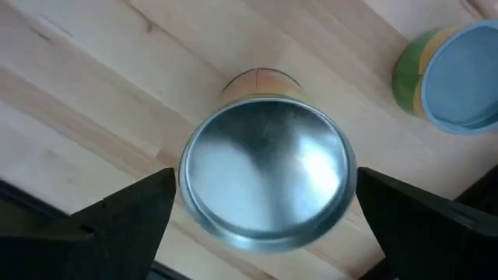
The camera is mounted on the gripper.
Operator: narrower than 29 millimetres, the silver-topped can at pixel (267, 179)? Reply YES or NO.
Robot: NO.
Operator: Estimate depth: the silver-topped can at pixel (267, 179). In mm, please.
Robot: 99 millimetres.
